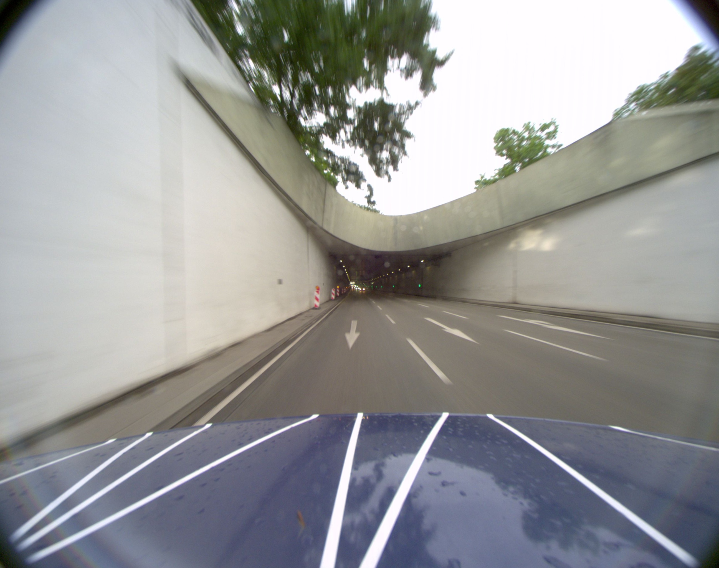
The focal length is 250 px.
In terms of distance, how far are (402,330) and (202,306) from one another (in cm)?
642

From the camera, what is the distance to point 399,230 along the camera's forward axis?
25.2 m

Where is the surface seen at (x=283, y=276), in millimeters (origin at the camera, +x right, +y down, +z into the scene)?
(-3192, -444, 10340)

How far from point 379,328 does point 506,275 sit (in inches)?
465

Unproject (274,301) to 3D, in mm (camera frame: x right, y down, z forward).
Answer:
(-3153, 554, 9211)

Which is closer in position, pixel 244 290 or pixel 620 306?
pixel 244 290

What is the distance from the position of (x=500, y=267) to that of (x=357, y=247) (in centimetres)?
1159

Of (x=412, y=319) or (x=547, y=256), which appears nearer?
(x=412, y=319)

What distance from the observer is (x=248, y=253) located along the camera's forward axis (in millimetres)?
7091

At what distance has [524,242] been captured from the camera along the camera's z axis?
15.2 metres

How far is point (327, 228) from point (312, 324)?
25.2ft

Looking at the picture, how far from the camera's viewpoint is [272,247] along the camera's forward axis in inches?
362

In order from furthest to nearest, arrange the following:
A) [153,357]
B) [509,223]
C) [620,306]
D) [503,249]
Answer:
1. [503,249]
2. [509,223]
3. [620,306]
4. [153,357]

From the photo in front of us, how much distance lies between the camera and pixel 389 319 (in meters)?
12.3

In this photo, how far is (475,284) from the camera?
21.4 meters

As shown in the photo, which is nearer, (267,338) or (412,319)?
(267,338)

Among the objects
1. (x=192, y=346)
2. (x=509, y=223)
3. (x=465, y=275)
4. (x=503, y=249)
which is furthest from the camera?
(x=465, y=275)

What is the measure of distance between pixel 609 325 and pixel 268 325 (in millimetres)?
11888

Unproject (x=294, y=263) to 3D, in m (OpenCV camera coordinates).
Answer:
(-3.17, -1.10, 12.04)

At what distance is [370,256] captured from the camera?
30.0 metres

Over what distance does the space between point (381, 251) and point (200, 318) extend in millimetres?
22130

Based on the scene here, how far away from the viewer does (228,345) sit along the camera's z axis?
5.94 m

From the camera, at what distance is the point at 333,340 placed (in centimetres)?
777
